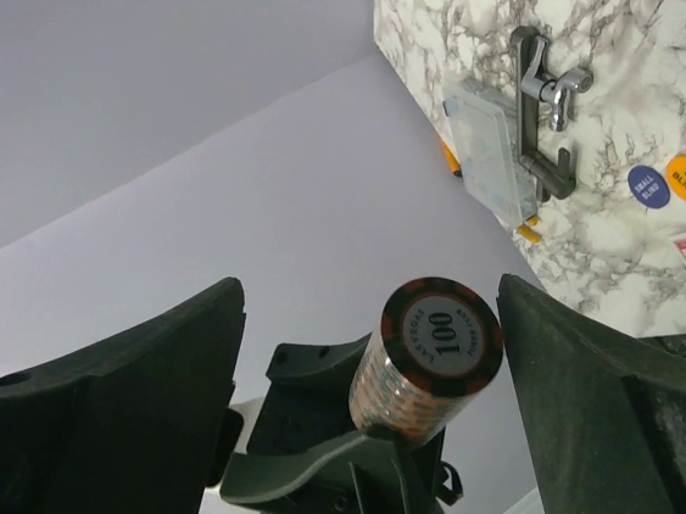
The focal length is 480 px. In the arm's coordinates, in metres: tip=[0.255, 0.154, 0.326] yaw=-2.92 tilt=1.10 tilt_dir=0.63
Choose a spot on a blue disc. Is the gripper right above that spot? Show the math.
Blue disc: at (650, 190)
Going straight down, the gripper lands: right of the picture
Gap right in the picture ≈ -0.009 m
Gap up in the picture ≈ -0.292 m
Picture right, in the arm's axes = (cos(yaw), sin(yaw)) = (cos(-2.92), sin(-2.92)) = (-0.976, -0.220)
Picture up, in the arm's axes = (-sin(yaw), cos(yaw)) = (0.220, -0.976)
Move = gap right * picture right + gap up * picture up = -0.009 * (-0.976, -0.220) + (-0.292) * (0.220, -0.976) = (-0.055, 0.287) m
Target = tip + move = (0.255, 0.154) + (-0.055, 0.287) = (0.200, 0.441) m
Length of the move = sqrt((-0.055)^2 + 0.287^2) = 0.292 m
Lined up (within 0.02 m)? 0.292 >= 0.02, so no
